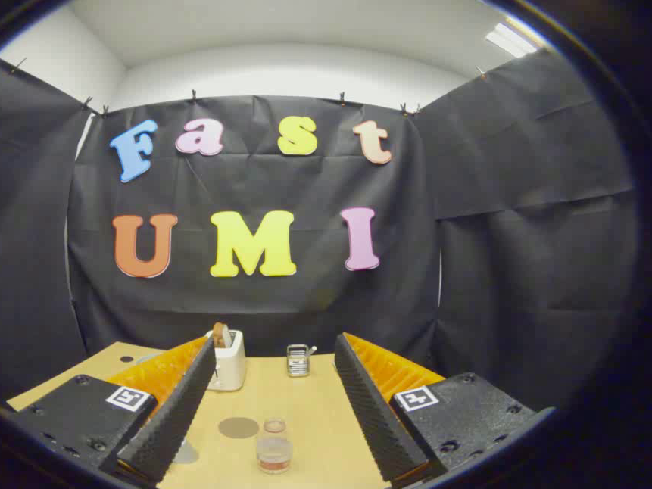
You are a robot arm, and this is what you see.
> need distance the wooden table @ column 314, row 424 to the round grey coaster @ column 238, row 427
181 millimeters
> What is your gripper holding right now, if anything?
My gripper is open and isn't holding anything.
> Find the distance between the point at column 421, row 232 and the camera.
1155 millimeters
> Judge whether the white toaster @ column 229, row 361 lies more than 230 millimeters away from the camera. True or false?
true
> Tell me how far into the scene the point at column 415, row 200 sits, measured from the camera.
1175 millimeters
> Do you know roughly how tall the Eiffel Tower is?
About 330 metres
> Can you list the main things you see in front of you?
I see a white toaster with bread in it, a small silver object, small clear containers, a flat round grey disc, a light wooden table, and black curtains with colourful letters.
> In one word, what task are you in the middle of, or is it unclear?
Unclear
